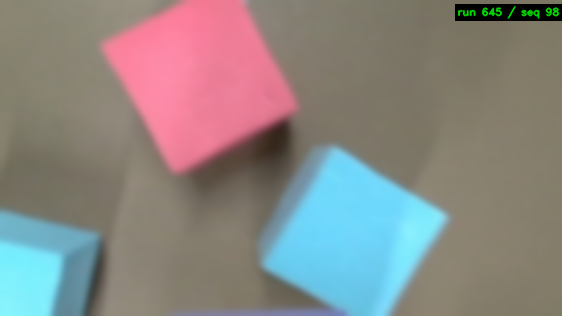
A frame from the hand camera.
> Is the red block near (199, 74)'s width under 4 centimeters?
No
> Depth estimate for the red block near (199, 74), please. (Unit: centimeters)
Depth: 21.5 centimeters.
